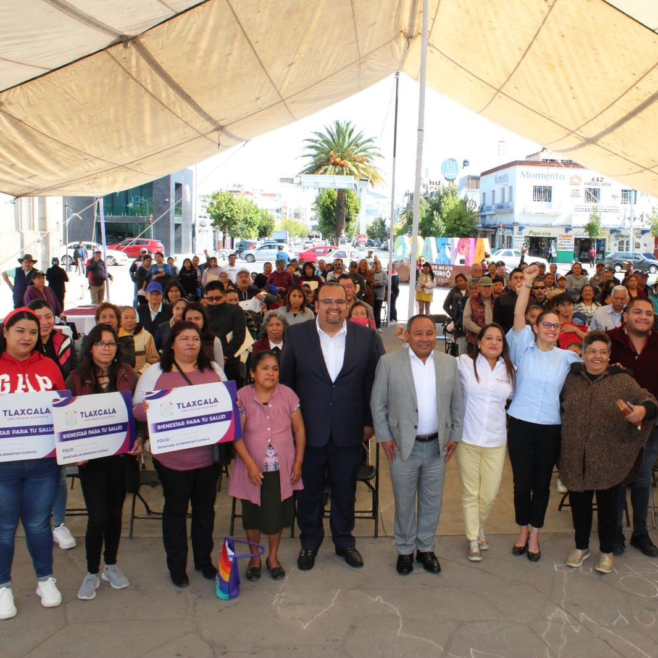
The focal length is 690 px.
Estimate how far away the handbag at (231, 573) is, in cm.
388.3
